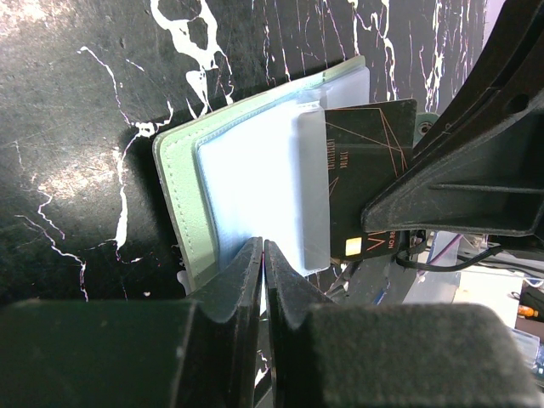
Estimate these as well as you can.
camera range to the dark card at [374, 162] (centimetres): 15
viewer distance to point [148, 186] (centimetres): 11
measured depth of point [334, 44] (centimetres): 19
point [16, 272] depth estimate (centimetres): 9
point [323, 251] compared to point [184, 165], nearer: point [184, 165]
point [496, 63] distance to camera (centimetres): 15
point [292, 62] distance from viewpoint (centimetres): 16
